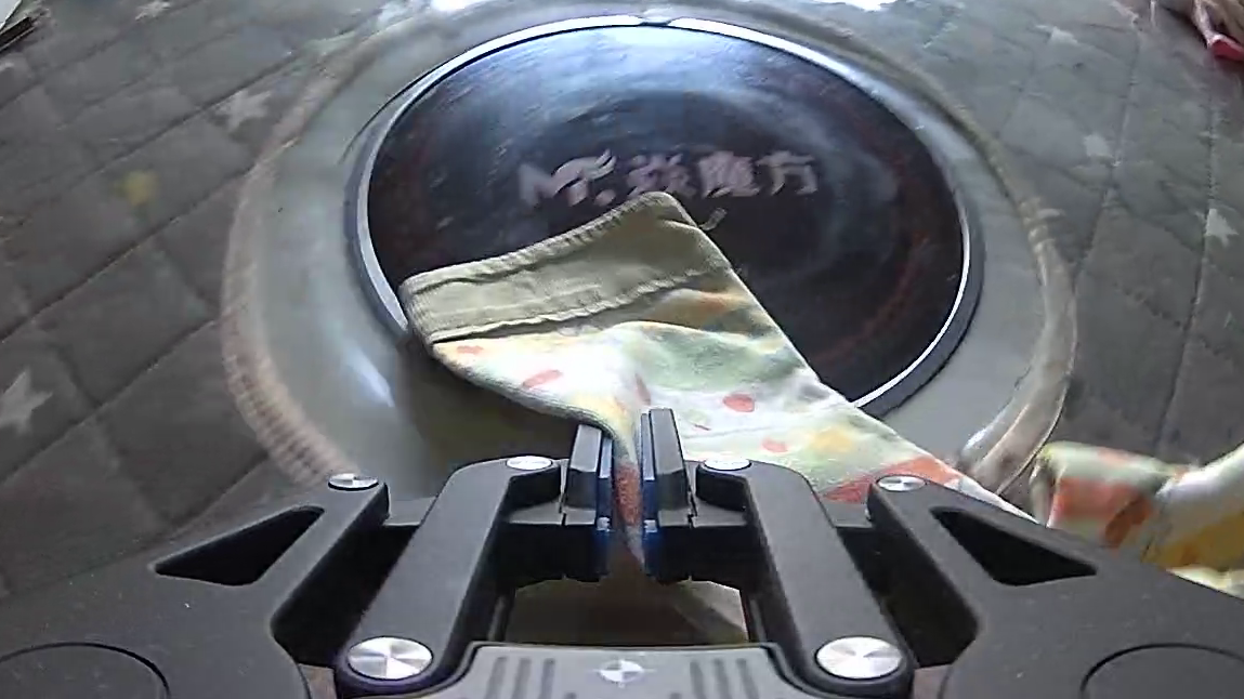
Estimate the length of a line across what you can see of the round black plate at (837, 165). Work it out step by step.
True size ≈ 24.1 cm
Edge pixels: (365, 138), (978, 255)
Apparent size = √((978 - 365)² + (255 - 138)²) = 624 px
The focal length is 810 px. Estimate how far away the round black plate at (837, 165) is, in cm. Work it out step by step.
Depth = focal length × true size / apparent size = 810 × 24.1 / 624 = 31.3 cm
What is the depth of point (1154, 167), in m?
0.326
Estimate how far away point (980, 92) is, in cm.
35.9
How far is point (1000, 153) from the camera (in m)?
0.324
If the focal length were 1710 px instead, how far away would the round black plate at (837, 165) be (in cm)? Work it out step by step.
Depth = focal length × true size / apparent size = 1710 × 24.1 / 624 = 66.0 cm
